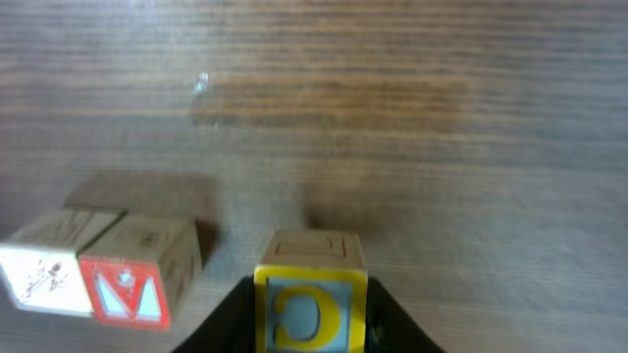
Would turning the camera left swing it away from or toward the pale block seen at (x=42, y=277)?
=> Toward.
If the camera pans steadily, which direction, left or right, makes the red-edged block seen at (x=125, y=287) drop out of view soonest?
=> Right.
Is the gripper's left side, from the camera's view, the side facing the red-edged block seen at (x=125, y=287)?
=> Yes.
